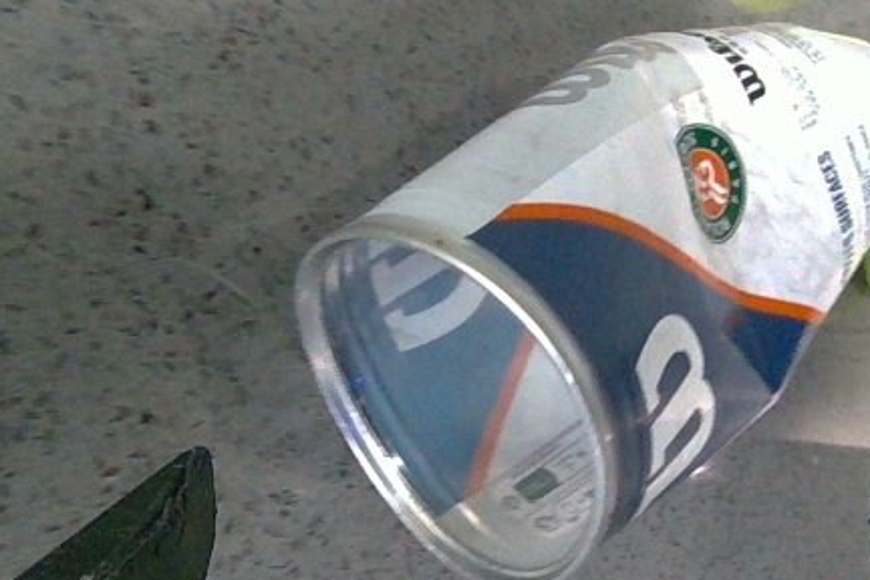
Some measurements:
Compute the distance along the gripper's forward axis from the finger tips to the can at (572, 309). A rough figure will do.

3 cm ahead.

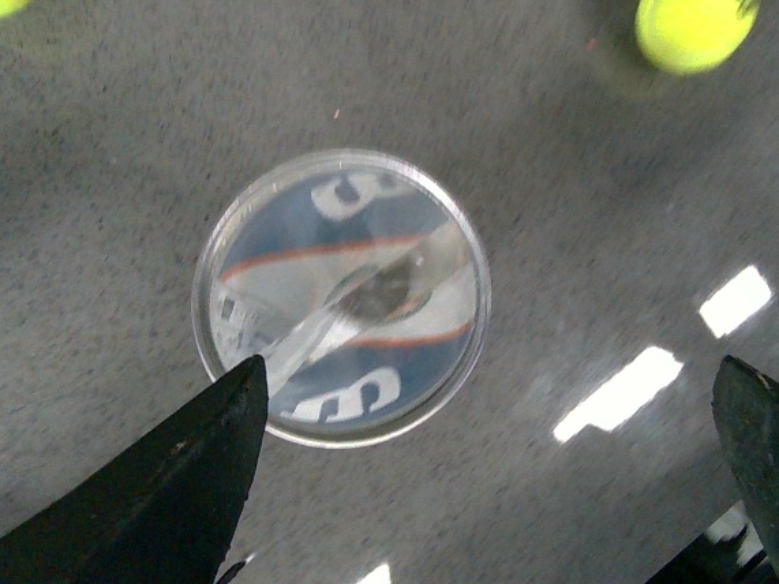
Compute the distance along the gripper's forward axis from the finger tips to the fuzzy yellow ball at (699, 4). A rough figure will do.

26 cm ahead.

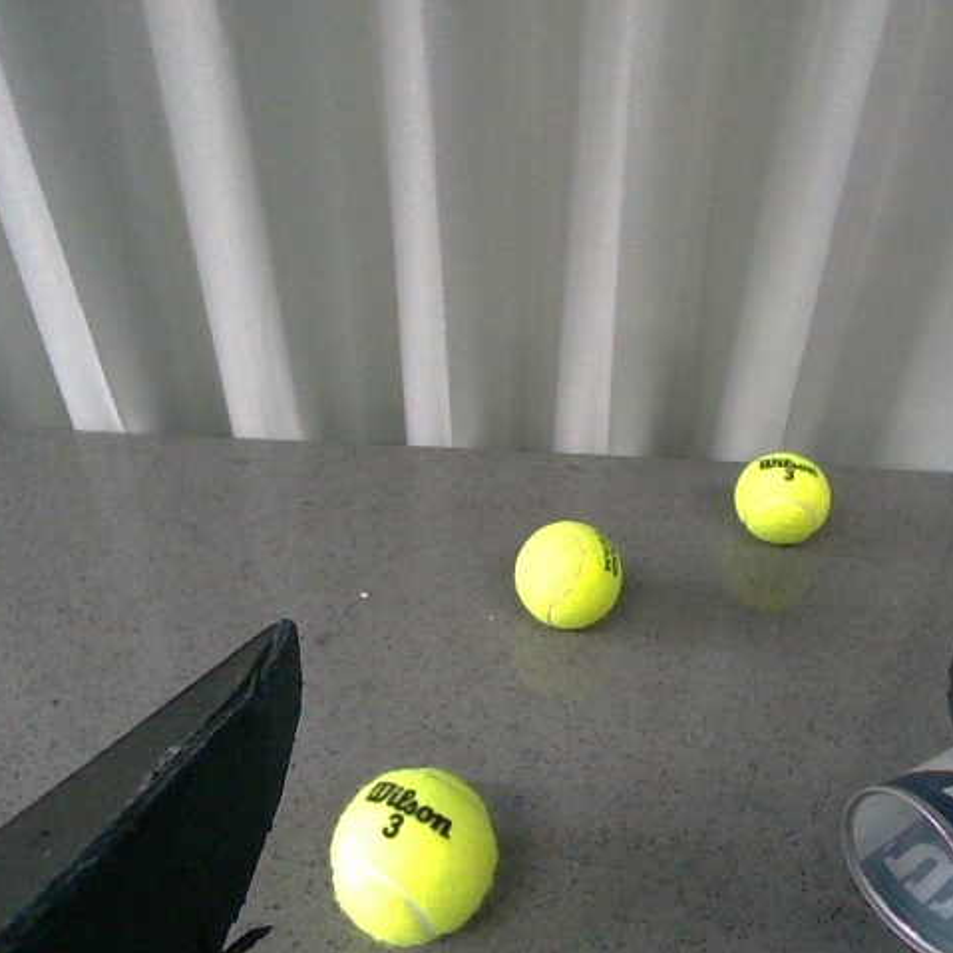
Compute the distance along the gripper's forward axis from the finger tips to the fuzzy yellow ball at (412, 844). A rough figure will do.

12 cm ahead.

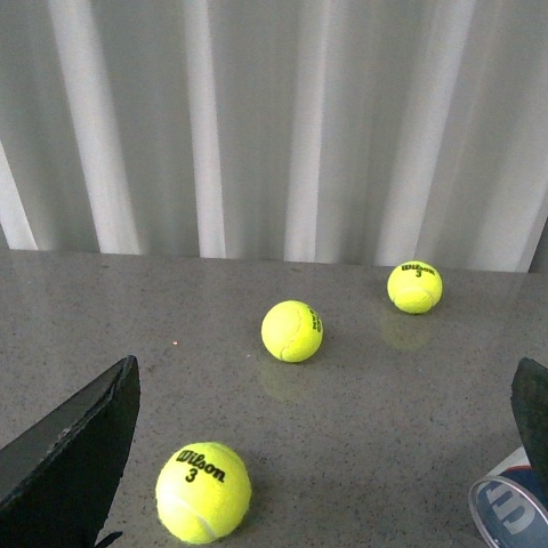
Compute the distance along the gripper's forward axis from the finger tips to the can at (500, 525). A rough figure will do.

11 cm ahead.

